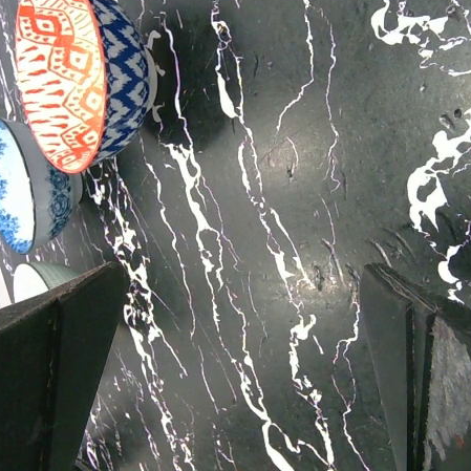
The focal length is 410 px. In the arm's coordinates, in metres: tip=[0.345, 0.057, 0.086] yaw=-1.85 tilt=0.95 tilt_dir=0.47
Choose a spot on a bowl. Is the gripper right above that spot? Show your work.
Bowl: at (34, 197)
Going straight down, the gripper lands at: (345, 232)
Gap right in the image ≈ -0.235 m
Gap up in the image ≈ -0.005 m (as if seen from straight overhead; perspective puts the point's pixel above the landing spot)
Image right, in the arm's axes = (cos(yaw), sin(yaw)) = (cos(-1.85), sin(-1.85)) = (-0.276, -0.961)
Image up, in the arm's axes = (-sin(yaw), cos(yaw)) = (0.961, -0.276)
Move = gap right × image right + gap up × image up = -0.235 × (-0.276, -0.961) + (-0.005) × (0.961, -0.276) = (0.060, 0.227) m
Goal = tip + move = (0.345, 0.057) + (0.060, 0.227) = (0.405, 0.284) m
Distance to move = √(0.060² + 0.227²) = 0.235 m
Lined up (within 0.02 m)? 0.235 ≥ 0.02, so no
